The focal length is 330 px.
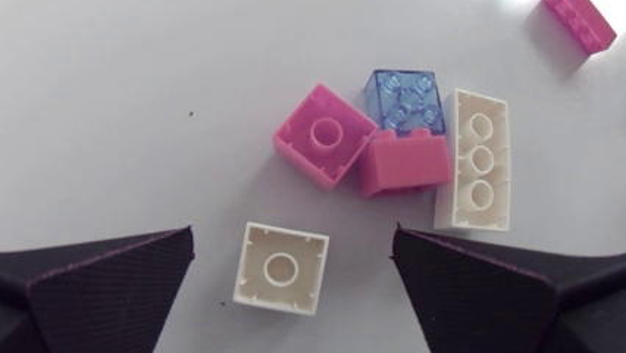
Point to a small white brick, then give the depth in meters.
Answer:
(279,268), 0.125 meters

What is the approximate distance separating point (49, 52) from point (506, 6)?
0.311 meters

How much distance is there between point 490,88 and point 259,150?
135 mm

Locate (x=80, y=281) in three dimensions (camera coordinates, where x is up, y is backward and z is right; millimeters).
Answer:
(-22, -52, -45)

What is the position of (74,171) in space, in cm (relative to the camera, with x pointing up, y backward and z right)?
(0.0, -14.2, -12.3)

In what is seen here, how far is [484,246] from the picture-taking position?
0.250 ft

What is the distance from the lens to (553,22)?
189 mm

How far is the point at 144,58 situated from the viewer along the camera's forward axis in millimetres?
156

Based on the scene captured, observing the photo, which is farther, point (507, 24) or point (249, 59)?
point (507, 24)

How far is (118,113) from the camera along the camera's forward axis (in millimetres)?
149

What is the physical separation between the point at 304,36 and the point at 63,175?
0.492 ft

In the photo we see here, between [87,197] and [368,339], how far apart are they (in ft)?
0.498

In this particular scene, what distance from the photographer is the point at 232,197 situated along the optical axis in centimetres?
14.7

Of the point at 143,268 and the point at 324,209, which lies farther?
the point at 324,209

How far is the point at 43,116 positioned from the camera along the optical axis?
14.5 centimetres

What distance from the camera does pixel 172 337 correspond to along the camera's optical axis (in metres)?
0.132

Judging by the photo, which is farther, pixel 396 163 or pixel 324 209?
pixel 324 209

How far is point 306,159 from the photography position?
13.0 cm
